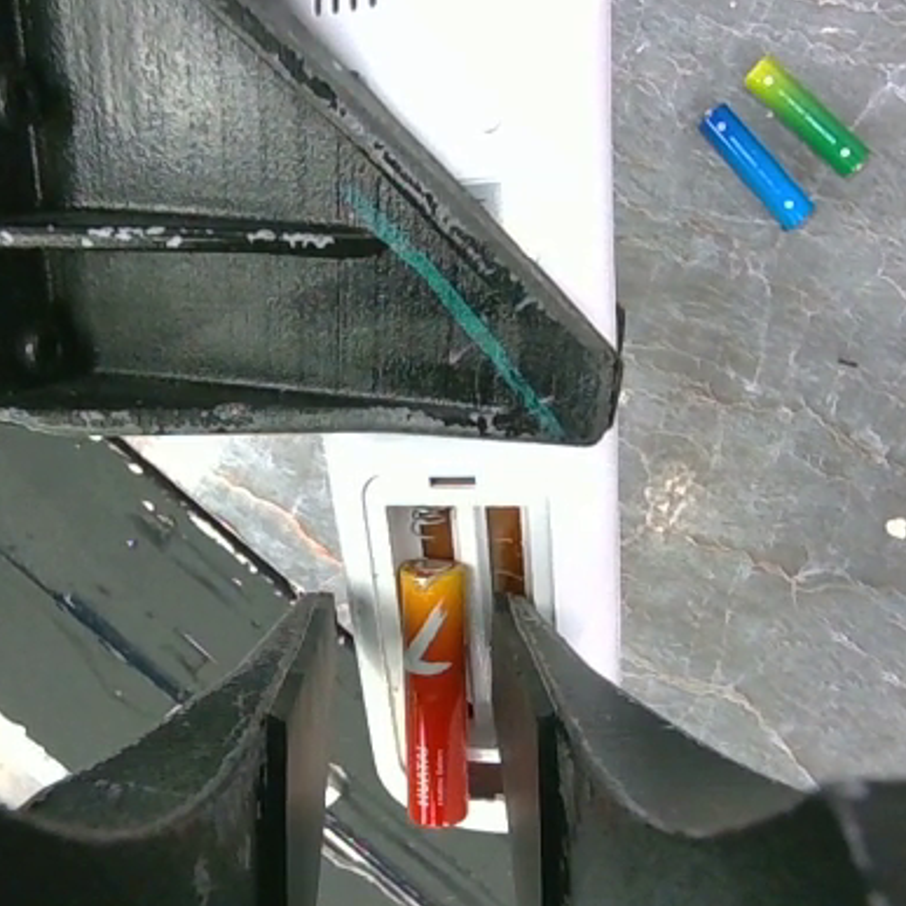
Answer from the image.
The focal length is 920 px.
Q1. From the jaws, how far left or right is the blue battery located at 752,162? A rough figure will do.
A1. Right 102 mm.

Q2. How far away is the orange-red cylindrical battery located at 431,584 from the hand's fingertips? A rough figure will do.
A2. About 14 mm.

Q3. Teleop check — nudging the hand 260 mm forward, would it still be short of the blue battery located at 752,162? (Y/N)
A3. N.

